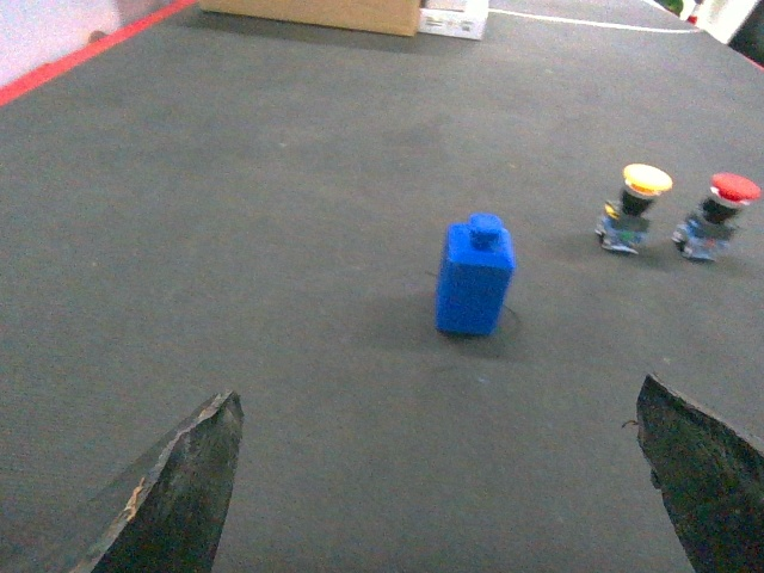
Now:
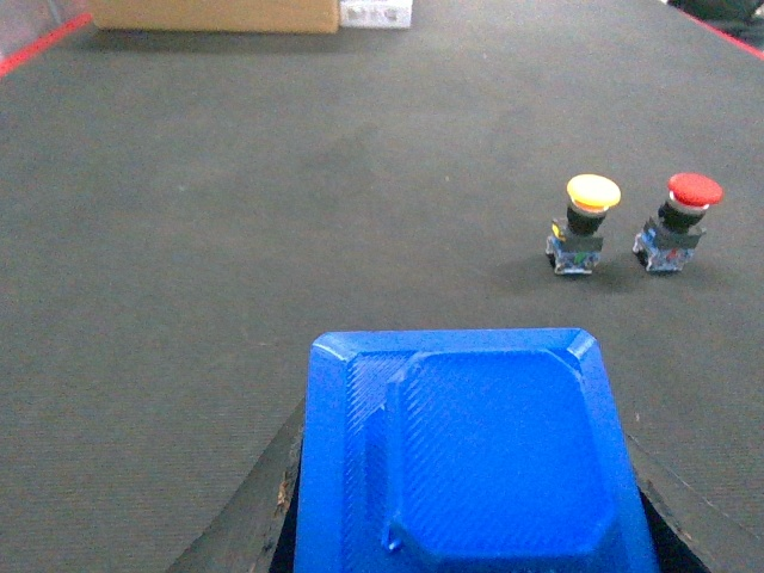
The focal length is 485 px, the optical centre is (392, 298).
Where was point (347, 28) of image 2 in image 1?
[424, 33]
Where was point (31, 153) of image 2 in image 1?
[153, 104]
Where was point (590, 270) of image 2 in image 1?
[634, 249]
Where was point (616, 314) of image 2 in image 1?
[654, 285]
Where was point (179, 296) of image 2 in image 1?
[285, 225]
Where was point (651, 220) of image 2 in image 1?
[692, 212]
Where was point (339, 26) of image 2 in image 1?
[417, 31]
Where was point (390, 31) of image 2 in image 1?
[464, 40]
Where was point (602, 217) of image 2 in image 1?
[651, 201]
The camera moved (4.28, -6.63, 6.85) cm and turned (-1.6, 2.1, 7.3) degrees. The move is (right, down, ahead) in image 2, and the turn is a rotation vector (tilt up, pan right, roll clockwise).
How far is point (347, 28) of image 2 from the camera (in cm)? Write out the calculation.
Same point in image 1: (424, 33)
Lens distortion: small
Without the rotation = (424, 33) rotated by (1.6, -2.1, -7.3) degrees = (371, 14)
Shift in x = 371 - 347 = 24 px
Pixels from centre = 371 - 392 = -21 px
Depth = (focal length * move right - pixels from centre * move ahead) / shift = (485 * 4.28 - (-21) * 6.85) / 24 = (2075.8 - (-143.85)) / 24 = 2219.65 / 24 = 92.5 cm
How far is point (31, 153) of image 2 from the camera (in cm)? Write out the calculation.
Same point in image 1: (153, 104)
Lens distortion: small
Without the rotation = (153, 104) rotated by (1.6, -2.1, -7.3) degrees = (103, 118)
Shift in x = 103 - 31 = 72 px
Pixels from centre = 103 - 392 = -289 px
Depth = (focal length * move right - pixels from centre * move ahead) / shift = (485 * 4.28 - (-289) * 6.85) / 72 = (2075.8 - (-1979.65)) / 72 = 4055.45 / 72 = 56.3 cm
